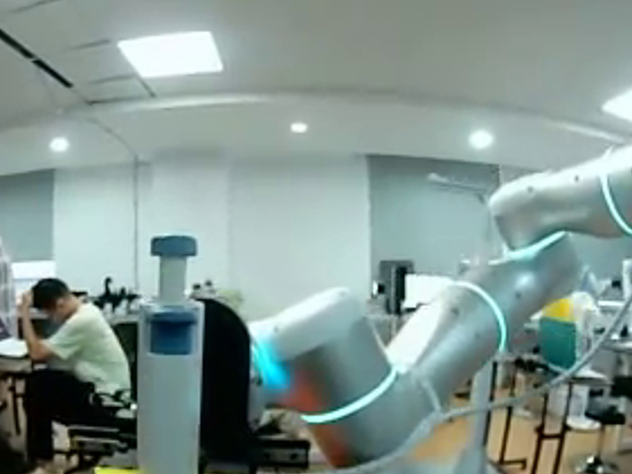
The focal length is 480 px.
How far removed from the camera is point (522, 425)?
3.52m

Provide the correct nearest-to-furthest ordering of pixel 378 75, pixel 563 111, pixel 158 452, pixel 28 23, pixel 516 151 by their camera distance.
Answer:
pixel 158 452 < pixel 28 23 < pixel 378 75 < pixel 563 111 < pixel 516 151

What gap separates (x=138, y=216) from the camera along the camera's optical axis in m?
5.26

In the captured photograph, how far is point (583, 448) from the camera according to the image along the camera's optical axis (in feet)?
9.67

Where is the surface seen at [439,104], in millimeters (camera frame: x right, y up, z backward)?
(1061, 1128, -3825)

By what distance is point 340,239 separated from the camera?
5364mm

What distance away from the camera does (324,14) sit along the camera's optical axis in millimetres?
2619

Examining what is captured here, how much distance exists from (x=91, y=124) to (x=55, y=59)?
119.6 centimetres

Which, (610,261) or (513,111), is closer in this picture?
(513,111)

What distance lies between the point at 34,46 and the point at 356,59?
2119mm

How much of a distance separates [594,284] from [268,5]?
4.62 meters

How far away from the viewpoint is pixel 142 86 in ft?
11.32

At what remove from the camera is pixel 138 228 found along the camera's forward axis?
17.216 feet

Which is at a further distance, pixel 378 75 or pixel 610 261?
pixel 610 261

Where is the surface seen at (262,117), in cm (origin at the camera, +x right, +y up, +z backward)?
(-43.3, 105.9, -412.4)

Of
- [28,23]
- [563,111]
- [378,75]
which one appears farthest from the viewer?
[563,111]

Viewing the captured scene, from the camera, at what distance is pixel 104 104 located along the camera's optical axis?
3.60 meters

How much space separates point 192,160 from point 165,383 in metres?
5.17

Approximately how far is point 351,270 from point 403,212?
0.93m

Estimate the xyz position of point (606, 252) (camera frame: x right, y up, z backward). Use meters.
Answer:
(3.893, 0.022, -5.532)

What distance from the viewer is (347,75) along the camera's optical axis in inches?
139.45

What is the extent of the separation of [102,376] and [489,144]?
14.093 feet

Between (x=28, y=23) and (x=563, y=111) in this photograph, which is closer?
(x=28, y=23)
